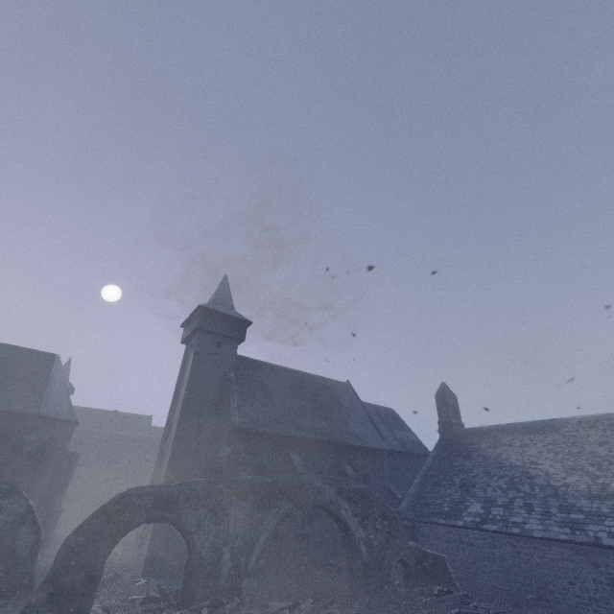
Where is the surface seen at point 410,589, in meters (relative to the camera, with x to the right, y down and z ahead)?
(5.26, 14.42, 15.67)

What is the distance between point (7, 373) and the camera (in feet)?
67.7

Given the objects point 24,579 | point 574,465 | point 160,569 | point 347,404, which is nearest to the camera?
point 24,579

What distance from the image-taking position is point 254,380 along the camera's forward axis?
23094 mm

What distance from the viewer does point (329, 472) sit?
20.8 metres

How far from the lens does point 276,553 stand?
16891 mm

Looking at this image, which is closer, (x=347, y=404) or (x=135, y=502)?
(x=135, y=502)

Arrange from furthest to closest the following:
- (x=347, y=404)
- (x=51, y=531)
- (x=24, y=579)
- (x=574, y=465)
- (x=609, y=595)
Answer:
(x=347, y=404) → (x=51, y=531) → (x=574, y=465) → (x=609, y=595) → (x=24, y=579)

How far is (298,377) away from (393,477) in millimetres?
10835

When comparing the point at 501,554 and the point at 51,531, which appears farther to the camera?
the point at 51,531

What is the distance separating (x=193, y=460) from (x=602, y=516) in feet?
68.0

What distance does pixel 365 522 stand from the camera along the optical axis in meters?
15.7

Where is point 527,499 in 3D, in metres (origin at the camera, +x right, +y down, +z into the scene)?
(11.99, 10.48, 16.72)

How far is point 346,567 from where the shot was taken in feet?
48.4

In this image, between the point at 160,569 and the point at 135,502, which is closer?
the point at 135,502

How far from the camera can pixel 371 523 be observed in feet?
52.0

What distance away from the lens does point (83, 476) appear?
31234mm

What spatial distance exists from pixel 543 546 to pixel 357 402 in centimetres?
1541

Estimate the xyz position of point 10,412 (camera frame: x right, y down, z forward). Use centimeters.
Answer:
(-1815, 642, 1877)

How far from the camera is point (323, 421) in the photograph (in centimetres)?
2308

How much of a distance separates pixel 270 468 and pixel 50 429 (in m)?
14.8

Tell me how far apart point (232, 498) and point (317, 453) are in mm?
8759

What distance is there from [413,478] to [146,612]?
21.0 metres
